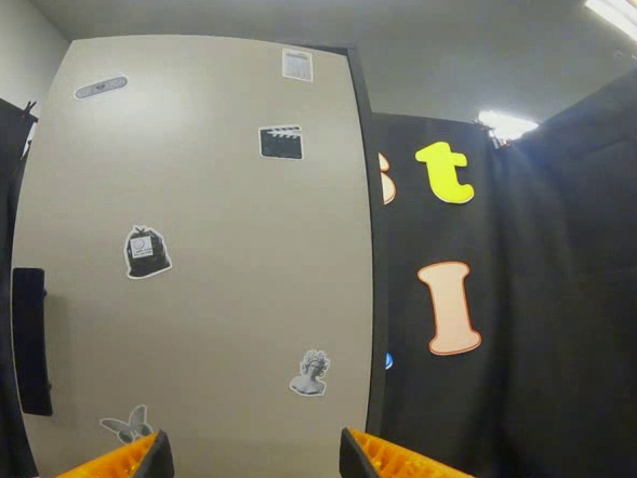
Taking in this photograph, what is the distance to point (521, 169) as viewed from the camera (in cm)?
108.2

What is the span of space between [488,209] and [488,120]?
0.516m

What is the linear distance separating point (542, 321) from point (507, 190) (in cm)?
53.3

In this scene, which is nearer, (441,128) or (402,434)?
(402,434)

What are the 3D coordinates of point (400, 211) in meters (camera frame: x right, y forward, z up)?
(0.270, 1.108, 0.105)

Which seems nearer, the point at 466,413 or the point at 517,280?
the point at 466,413

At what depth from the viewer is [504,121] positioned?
121.8 cm

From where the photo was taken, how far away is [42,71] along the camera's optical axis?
0.647 metres

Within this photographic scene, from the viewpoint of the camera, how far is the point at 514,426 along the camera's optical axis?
0.768 meters

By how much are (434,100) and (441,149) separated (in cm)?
33.1

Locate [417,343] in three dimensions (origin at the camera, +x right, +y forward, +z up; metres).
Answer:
(0.287, 0.895, -0.315)

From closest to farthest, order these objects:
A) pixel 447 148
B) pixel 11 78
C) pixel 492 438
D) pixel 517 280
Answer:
pixel 11 78
pixel 492 438
pixel 517 280
pixel 447 148

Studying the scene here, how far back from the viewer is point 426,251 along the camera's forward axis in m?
1.037

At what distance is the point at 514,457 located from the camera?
2.353ft

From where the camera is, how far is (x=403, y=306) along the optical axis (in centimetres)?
94.6

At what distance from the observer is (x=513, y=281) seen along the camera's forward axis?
0.979 meters

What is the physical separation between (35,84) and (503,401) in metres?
1.716
